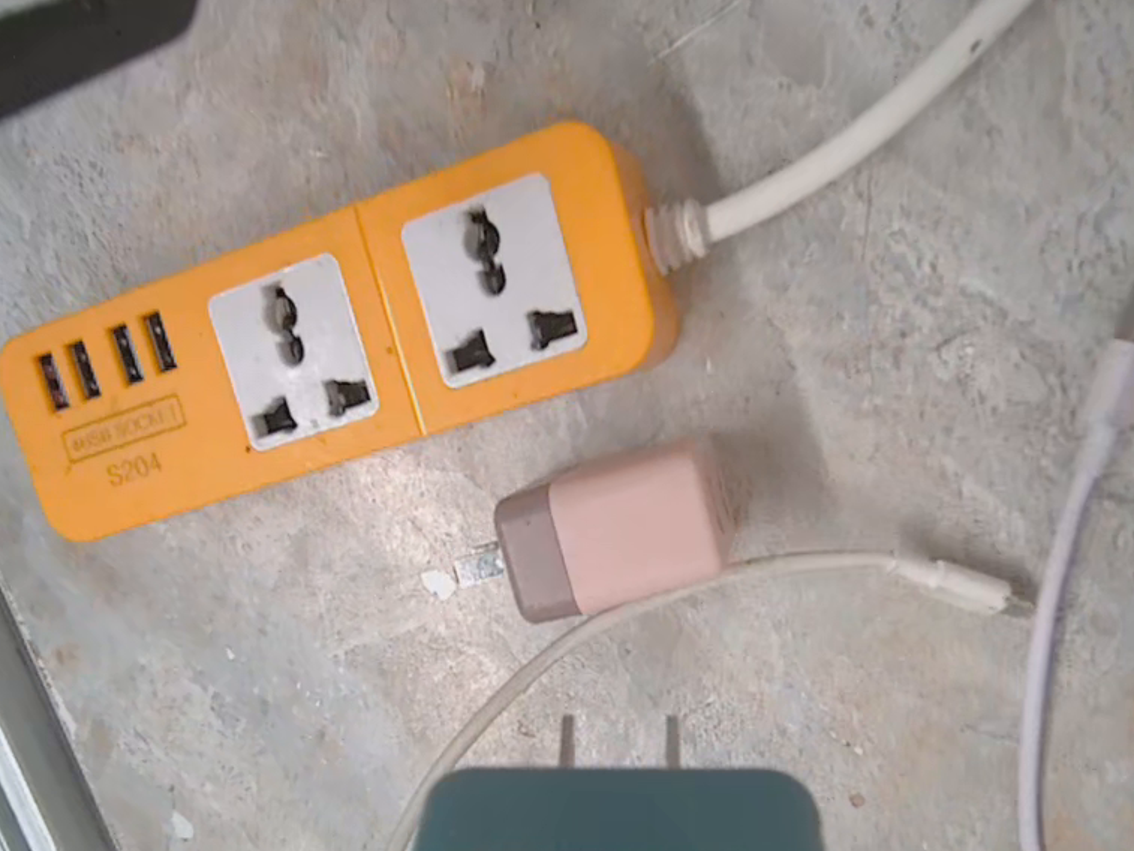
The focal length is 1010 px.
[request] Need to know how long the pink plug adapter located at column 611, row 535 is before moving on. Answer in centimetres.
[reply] 5.0 cm or so.
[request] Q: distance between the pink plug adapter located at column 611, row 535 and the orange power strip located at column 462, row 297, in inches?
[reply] It's about 2.3 in.
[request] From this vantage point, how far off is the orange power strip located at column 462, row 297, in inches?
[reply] Depth: 8.7 in.
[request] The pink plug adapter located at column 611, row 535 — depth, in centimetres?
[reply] It's 21.8 cm away.
